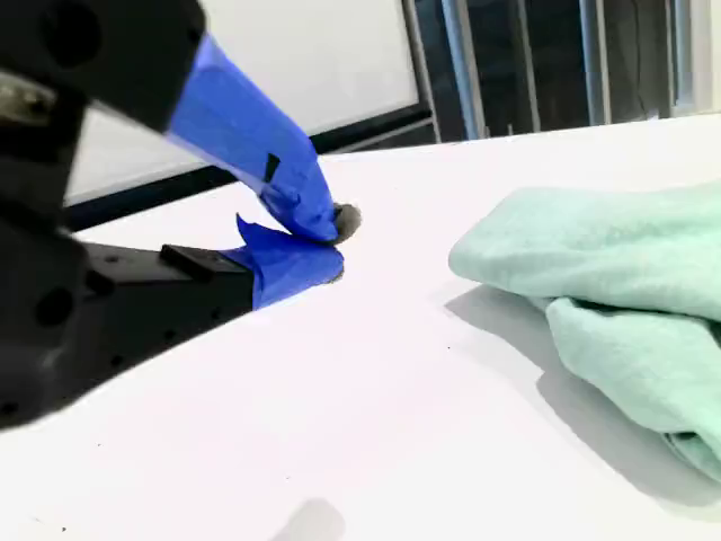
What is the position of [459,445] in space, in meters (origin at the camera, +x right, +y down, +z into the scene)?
(0.021, 0.057, 0.138)

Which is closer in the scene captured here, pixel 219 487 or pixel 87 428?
pixel 219 487

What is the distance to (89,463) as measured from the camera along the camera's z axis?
17.8cm

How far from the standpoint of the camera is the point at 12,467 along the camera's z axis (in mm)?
188

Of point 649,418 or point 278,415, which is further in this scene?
point 278,415

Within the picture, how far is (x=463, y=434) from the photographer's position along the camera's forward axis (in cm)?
14.2

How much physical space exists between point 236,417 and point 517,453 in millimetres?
104

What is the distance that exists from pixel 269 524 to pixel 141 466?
0.213 ft

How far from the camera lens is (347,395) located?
17.6 centimetres

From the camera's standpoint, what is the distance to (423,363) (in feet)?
0.600

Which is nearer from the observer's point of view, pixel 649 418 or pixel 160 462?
pixel 649 418

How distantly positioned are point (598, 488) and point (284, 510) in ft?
0.262

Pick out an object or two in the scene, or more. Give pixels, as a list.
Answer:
- cloth (597, 294)

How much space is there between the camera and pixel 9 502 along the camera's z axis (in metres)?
0.167

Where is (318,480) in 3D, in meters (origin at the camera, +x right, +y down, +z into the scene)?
(-0.019, 0.069, 0.139)

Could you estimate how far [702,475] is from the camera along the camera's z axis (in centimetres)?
11.2

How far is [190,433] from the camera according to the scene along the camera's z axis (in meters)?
0.179
